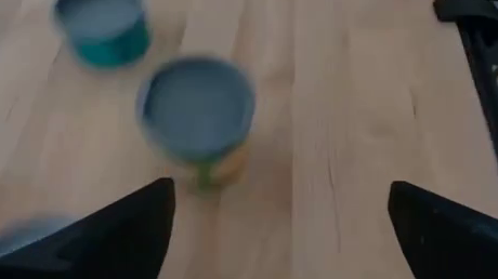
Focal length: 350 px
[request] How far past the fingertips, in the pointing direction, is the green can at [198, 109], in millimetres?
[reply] 91 mm
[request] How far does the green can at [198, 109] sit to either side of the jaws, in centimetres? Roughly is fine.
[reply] Left: 4 cm
